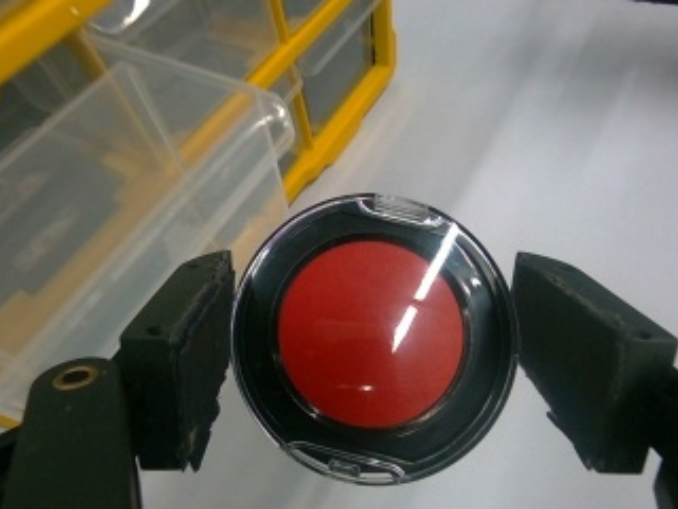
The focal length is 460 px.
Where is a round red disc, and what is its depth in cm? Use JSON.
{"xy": [371, 321], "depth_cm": 8.4}
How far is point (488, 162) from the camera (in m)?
0.385
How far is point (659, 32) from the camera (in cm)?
44.6
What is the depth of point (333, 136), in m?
0.391
